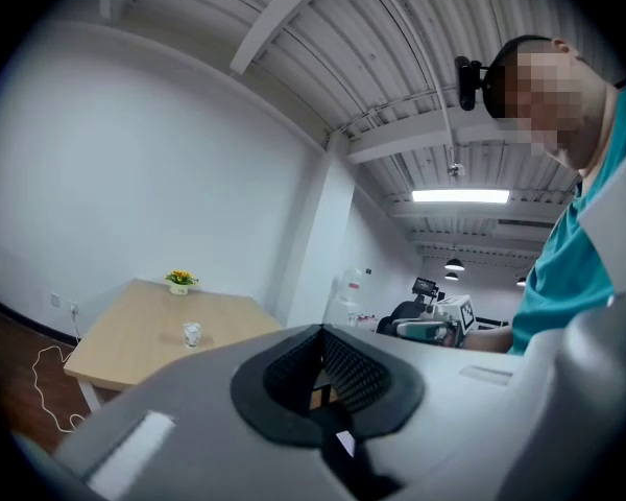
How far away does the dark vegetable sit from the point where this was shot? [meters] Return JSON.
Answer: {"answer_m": null}
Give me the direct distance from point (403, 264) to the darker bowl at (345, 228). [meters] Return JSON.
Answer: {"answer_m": null}
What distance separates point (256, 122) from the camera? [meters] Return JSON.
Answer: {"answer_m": 1.28}
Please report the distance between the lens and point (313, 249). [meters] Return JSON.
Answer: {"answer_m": 1.66}
